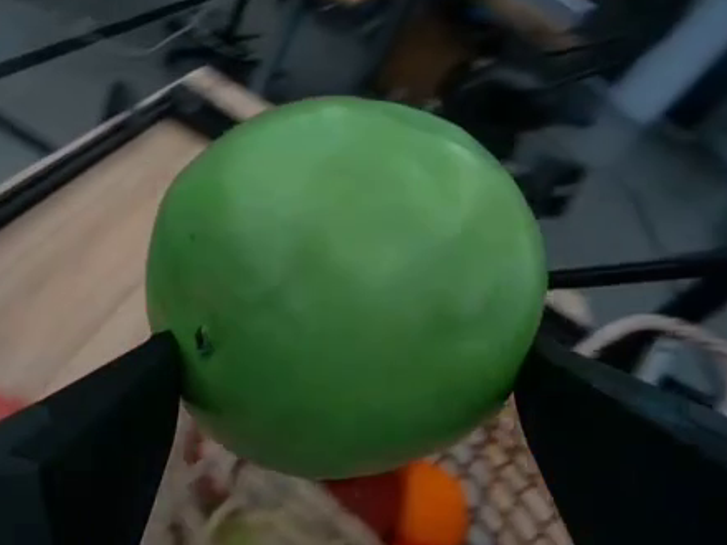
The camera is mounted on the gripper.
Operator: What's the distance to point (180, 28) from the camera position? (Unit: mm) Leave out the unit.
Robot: 3075
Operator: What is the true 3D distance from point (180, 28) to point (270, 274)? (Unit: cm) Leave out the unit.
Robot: 349.5
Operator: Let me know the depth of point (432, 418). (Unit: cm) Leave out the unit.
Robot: 9.4
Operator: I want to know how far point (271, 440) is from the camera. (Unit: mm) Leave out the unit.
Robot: 94
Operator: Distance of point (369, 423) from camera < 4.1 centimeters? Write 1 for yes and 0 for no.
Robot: 0
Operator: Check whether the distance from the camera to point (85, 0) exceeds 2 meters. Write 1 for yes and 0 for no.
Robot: 1
